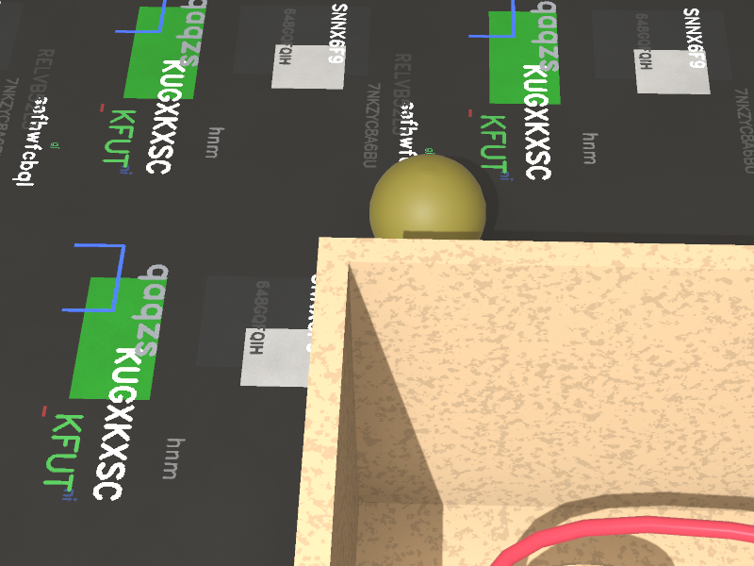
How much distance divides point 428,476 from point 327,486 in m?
0.177

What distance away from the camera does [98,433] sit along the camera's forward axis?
78.5 cm

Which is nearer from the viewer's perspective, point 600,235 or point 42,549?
point 42,549

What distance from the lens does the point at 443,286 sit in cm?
63.6

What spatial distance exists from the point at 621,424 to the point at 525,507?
0.075m

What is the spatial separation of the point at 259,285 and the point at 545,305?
0.231m

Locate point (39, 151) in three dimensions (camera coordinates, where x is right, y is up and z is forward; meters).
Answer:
(-0.178, 0.069, 0.898)

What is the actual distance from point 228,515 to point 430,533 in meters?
0.090

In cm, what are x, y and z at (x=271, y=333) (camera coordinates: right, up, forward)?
(-5.0, -2.4, 82.0)

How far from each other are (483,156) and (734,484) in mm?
240

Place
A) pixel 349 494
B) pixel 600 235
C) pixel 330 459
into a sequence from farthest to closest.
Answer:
pixel 600 235 → pixel 349 494 → pixel 330 459

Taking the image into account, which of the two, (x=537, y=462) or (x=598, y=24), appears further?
(x=598, y=24)

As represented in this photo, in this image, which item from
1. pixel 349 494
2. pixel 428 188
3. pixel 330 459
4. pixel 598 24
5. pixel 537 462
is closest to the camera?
pixel 330 459

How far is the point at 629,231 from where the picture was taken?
0.857m

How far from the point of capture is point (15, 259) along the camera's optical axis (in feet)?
2.793

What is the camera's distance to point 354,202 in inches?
34.34

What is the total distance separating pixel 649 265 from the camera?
2.045ft

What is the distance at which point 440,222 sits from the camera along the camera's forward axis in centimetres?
80.2

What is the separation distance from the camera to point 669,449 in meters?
0.715

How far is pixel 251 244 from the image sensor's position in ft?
2.806

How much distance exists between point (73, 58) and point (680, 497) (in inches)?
16.54

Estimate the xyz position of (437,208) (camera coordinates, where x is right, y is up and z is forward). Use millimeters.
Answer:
(29, 35, 801)

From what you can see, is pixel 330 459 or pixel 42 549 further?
pixel 42 549
